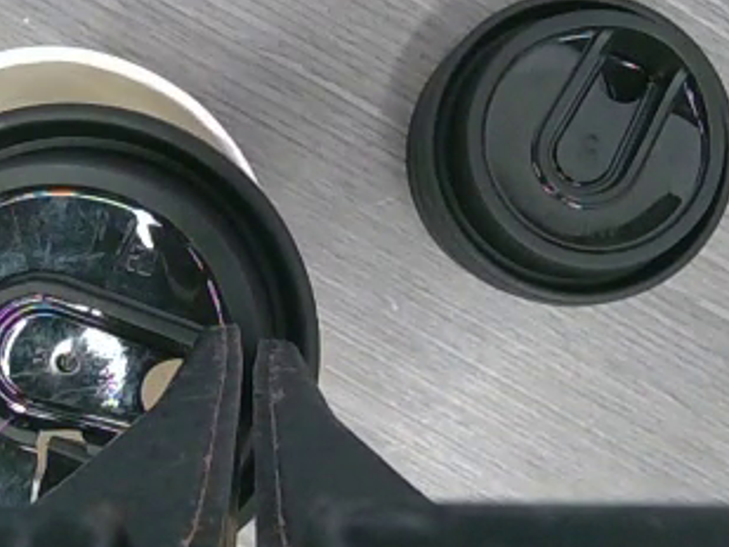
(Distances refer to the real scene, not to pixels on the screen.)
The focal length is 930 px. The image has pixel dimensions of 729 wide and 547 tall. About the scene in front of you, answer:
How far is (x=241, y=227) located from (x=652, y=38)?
144mm

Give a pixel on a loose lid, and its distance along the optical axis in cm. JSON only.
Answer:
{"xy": [572, 147], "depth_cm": 25.7}

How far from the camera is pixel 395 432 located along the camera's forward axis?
30.5 centimetres

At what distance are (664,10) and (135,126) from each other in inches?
8.00

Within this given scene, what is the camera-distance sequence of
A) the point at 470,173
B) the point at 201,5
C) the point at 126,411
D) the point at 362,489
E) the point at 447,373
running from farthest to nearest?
the point at 447,373 → the point at 201,5 → the point at 470,173 → the point at 126,411 → the point at 362,489

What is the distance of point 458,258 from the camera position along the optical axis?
28.2cm

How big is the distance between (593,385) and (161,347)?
19.4 cm

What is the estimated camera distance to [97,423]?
153mm

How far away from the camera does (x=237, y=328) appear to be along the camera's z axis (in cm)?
14.6

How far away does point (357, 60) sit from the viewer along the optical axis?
0.288m

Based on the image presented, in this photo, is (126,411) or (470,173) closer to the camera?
(126,411)

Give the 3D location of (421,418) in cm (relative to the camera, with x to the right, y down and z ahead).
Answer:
(1.8, 4.7, 30.6)

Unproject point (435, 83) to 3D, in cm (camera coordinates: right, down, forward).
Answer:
(2.0, -5.6, 27.4)

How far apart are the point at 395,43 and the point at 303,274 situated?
14.7cm

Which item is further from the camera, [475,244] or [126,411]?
[475,244]

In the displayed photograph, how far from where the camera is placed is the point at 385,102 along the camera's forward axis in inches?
11.44

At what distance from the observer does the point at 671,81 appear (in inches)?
10.07

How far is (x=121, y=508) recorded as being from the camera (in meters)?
0.078
